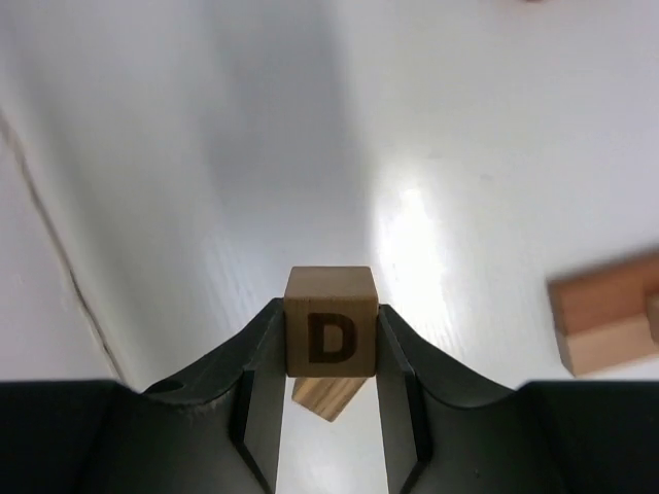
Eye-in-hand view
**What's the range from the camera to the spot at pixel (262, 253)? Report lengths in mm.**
Somewhere near 245 millimeters.

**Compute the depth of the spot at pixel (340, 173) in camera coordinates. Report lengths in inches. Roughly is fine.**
9 inches from the camera.

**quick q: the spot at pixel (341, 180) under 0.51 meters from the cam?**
yes

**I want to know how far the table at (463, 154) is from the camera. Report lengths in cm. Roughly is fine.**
Close to 23 centimeters.

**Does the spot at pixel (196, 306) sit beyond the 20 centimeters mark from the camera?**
yes

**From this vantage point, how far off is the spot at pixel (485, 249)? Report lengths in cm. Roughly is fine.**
Roughly 24 centimeters from the viewpoint.

